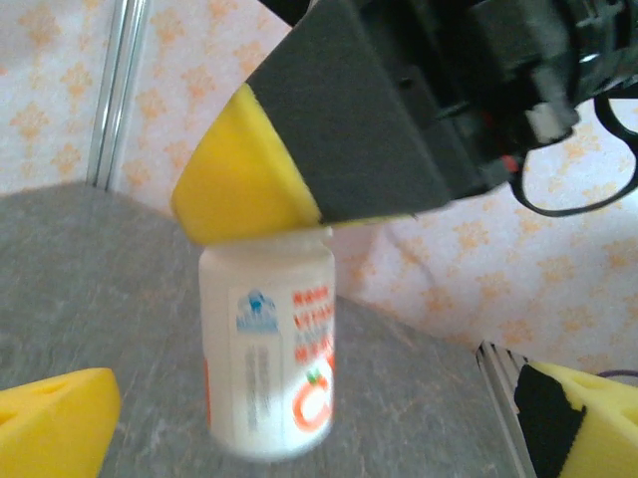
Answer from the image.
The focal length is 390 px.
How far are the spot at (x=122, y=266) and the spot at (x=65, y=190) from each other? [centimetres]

I get 22.3 centimetres.

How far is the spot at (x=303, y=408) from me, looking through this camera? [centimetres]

The depth is 11.9 centimetres.

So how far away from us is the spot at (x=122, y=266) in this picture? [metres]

I'd say 0.481 metres.

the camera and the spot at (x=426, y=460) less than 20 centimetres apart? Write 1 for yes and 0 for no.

0

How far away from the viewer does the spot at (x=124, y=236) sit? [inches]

21.4 inches from the camera.

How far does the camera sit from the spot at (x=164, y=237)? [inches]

The spot at (x=164, y=237) sits about 23.1 inches away.

